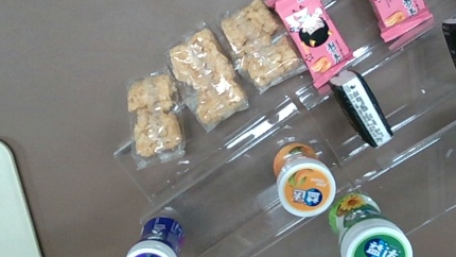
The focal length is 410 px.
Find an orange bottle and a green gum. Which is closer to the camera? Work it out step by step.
Orange bottle: pixel (303, 181), depth ≈ 38.6 cm
Green gum: pixel (372, 241), depth ≈ 33.0 cm
Compare the depths: 33.0 < 38.6
Closer: green gum
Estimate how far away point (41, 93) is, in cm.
55.0
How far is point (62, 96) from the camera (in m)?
0.550
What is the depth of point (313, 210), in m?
0.393
